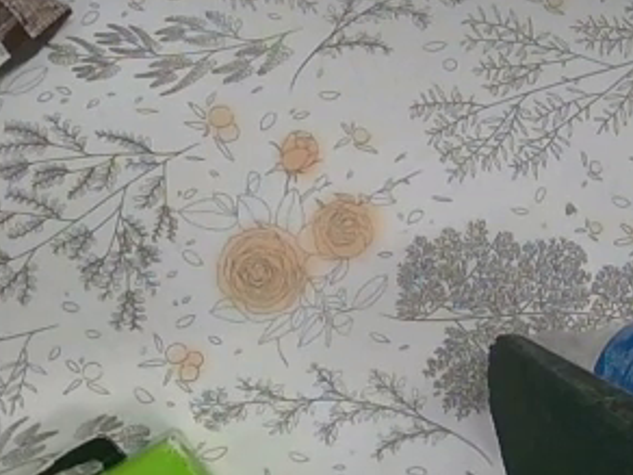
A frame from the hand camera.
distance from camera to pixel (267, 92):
38.7 cm
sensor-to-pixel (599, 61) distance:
41.4 cm
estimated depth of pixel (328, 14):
39.8 cm
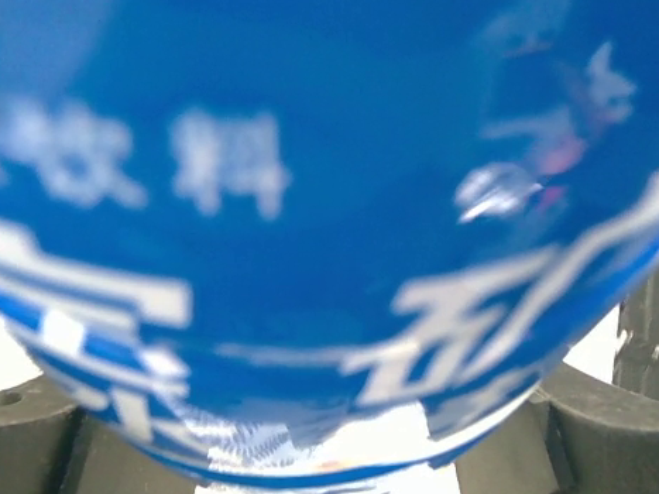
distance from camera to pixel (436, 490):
26.1 cm
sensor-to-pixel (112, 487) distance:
8.1 cm
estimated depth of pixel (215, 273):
5.0 cm
